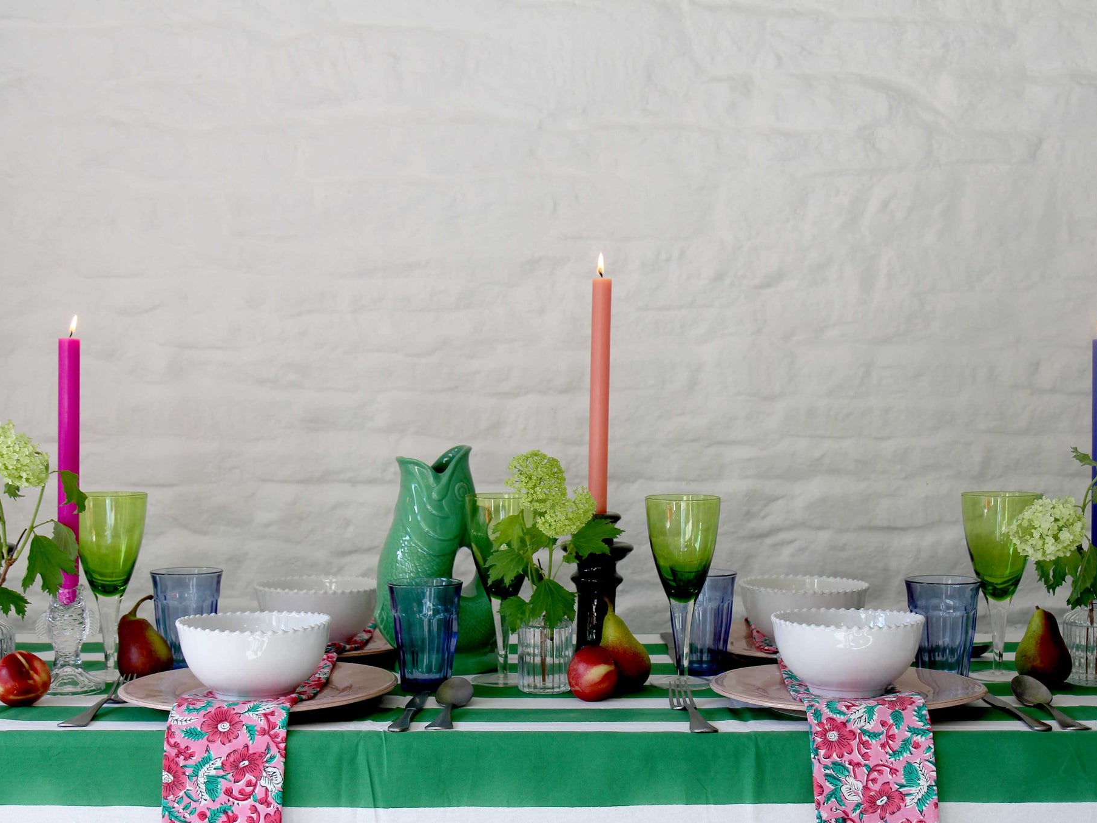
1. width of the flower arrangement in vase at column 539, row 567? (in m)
That'd be about 0.124 metres.
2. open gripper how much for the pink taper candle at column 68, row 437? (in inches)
I'd estimate 1.0 inches.
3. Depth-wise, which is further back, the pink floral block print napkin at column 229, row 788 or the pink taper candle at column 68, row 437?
My answer is the pink taper candle.
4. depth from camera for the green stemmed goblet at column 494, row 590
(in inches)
The depth is 64.0 inches.
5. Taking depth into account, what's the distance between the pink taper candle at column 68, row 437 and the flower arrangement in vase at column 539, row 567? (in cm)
roughly 52.8 centimetres
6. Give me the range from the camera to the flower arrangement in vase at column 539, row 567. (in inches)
Somewhere near 62.9 inches.
